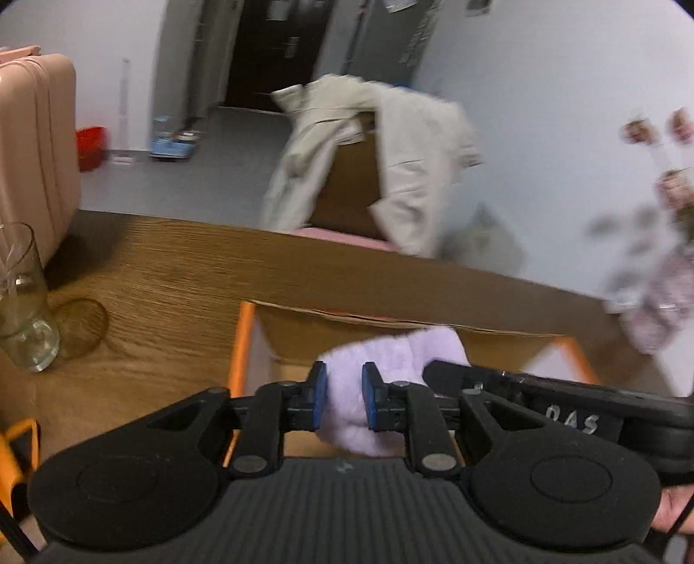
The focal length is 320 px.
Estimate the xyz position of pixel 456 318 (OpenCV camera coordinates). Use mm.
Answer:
(140, 36, 391)

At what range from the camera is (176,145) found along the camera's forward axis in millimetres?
2122

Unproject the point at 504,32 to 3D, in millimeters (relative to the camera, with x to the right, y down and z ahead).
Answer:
(823, -1333, 1125)

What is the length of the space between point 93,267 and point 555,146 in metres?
1.320

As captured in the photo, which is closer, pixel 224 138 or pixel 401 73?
pixel 401 73

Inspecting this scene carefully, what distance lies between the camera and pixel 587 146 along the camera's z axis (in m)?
0.766

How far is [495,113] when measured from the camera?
1265 mm

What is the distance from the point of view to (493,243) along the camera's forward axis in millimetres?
1257

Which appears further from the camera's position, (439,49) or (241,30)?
(241,30)

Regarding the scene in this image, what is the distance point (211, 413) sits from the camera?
0.080 metres

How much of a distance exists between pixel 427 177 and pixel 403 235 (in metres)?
0.186

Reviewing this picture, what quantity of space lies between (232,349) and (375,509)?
249 mm

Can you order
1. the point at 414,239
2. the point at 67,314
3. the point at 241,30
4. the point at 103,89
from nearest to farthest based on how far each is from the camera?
1. the point at 67,314
2. the point at 414,239
3. the point at 103,89
4. the point at 241,30

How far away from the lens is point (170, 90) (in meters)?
2.087

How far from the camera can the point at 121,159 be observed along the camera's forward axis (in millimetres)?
1960

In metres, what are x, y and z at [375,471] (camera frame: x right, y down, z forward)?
(0.006, 0.036, 0.058)

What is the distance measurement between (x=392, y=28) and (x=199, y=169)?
1919mm

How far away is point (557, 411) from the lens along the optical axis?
89 mm

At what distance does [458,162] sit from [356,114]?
12.71 inches

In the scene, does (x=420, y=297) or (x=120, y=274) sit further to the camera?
(x=420, y=297)

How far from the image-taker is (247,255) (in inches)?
14.65

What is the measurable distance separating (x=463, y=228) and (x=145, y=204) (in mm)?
1826

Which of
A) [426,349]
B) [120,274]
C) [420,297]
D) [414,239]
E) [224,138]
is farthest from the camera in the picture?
[224,138]
